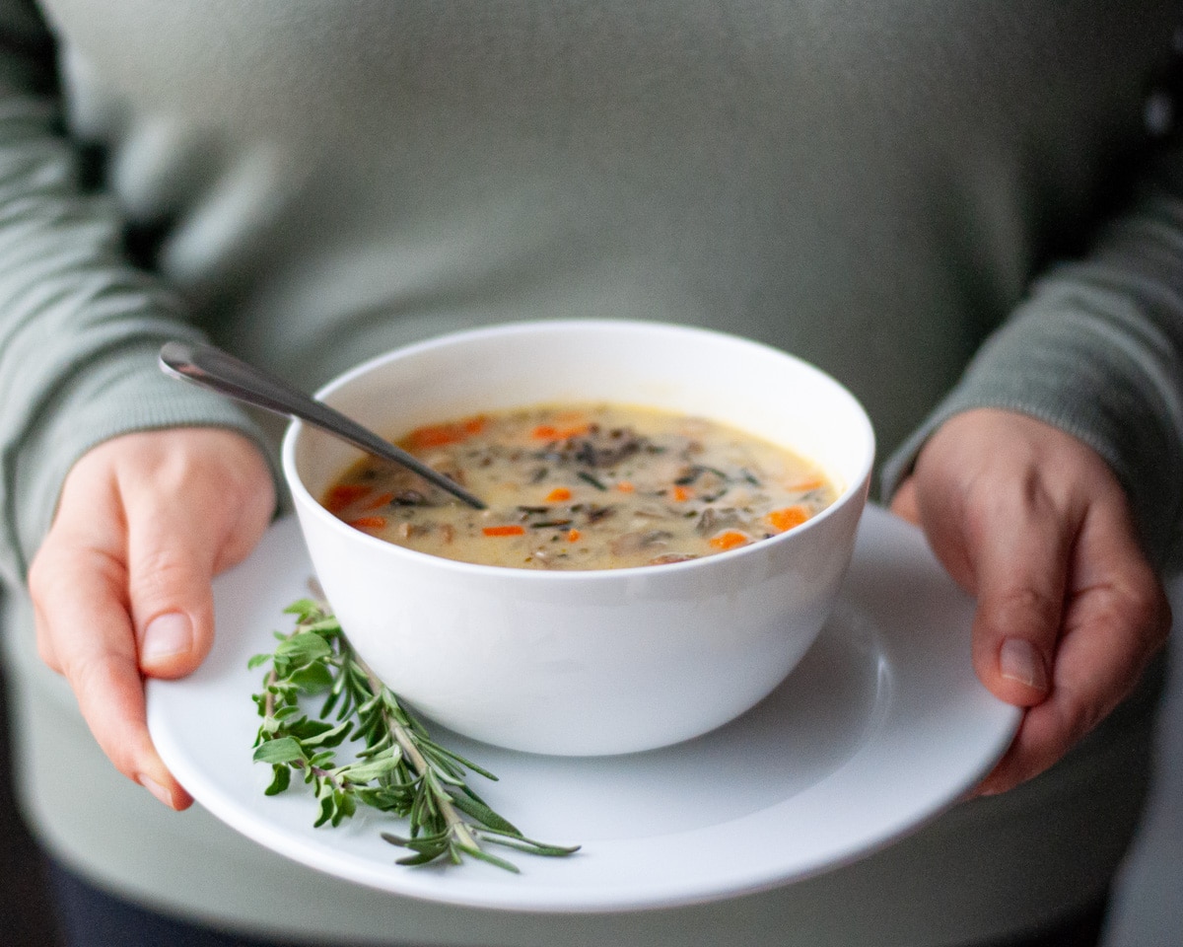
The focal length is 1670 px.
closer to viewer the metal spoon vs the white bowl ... the white bowl
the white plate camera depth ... 16.0 inches
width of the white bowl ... 5.2 inches
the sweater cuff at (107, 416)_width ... 2.8 inches
